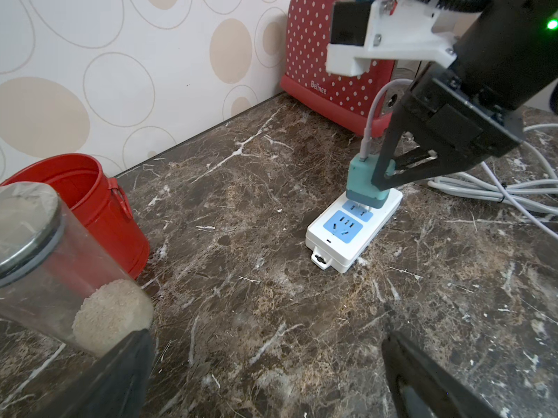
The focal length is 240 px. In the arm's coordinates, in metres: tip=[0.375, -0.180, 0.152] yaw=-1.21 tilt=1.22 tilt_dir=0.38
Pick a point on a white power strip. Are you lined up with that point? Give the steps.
White power strip: pixel (341, 232)
Where the gripper would land if lowered straight down: (276, 395)
Gap right in the image: about 0.080 m
Gap up in the image: about 0.135 m
Image right, in the arm's axes = (cos(yaw), sin(yaw)) = (cos(-1.21), sin(-1.21)) = (0.353, -0.936)
Image up, in the arm's axes = (-sin(yaw), cos(yaw)) = (0.936, 0.353)
Move = gap right * image right + gap up * image up = 0.080 * (0.353, -0.936) + 0.135 * (0.936, 0.353) = (0.155, -0.027) m
Target = tip + move = (0.375, -0.180) + (0.155, -0.027) = (0.530, -0.207) m
Length of the move = sqrt(0.155^2 + (-0.027)^2) = 0.157 m
Lined up (within 0.02 m)? 0.157 >= 0.02, so no
